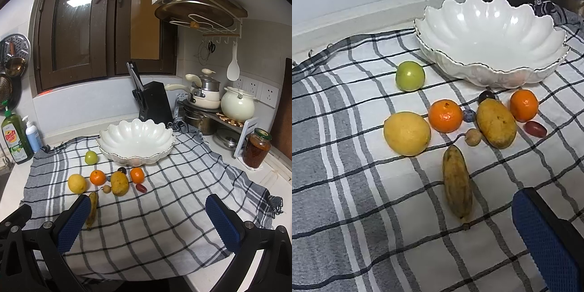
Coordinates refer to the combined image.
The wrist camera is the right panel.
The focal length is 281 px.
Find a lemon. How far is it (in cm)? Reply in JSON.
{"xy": [406, 133], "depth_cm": 33.6}
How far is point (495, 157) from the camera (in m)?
0.348
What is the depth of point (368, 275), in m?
0.252
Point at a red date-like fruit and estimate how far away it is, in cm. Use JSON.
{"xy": [535, 128], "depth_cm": 36.1}
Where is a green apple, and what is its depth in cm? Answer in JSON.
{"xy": [410, 74], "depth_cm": 43.4}
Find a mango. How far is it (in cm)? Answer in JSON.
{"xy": [496, 124], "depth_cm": 35.0}
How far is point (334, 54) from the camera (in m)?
0.563
